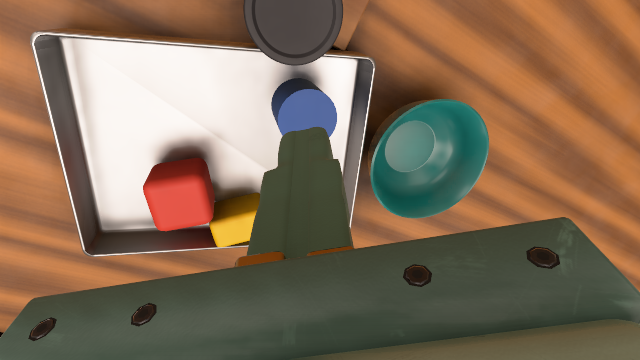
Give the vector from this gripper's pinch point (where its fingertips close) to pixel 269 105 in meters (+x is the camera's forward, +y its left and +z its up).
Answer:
(0.154, 0.040, 0.053)

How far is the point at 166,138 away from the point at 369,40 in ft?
0.653

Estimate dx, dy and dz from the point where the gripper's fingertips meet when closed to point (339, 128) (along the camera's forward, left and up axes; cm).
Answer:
(17.9, -2.4, 3.6)

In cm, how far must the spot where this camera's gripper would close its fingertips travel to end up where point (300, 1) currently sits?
11.9

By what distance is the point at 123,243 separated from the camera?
31.0cm

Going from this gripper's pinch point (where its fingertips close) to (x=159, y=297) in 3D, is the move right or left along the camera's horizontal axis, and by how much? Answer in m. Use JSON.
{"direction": "left", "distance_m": 0.026}

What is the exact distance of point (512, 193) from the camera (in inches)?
16.84

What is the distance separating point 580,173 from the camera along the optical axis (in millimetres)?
440

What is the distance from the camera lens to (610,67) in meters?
0.378

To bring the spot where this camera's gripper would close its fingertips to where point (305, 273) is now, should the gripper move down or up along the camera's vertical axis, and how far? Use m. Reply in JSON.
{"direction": "down", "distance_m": 0.031}

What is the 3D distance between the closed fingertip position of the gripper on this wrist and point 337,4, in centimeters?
12.2

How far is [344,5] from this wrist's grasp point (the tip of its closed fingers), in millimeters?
171

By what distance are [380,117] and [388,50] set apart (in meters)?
0.063

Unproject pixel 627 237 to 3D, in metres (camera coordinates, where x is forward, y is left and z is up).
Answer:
(0.524, -0.472, -0.088)

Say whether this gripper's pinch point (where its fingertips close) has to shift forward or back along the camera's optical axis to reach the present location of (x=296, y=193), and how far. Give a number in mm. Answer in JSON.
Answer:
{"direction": "back", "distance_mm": 44}

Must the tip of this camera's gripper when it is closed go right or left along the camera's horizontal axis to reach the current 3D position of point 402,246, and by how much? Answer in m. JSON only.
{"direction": "right", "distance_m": 0.021}

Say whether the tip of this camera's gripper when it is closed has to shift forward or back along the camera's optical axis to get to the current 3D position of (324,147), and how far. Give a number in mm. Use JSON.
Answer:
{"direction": "back", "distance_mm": 22}

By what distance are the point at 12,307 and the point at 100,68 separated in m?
0.263

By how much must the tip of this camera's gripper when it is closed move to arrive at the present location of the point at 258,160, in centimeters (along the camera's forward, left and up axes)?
(17.4, 5.3, 0.5)

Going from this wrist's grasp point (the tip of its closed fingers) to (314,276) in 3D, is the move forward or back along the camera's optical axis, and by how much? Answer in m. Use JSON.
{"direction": "back", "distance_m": 0.089}
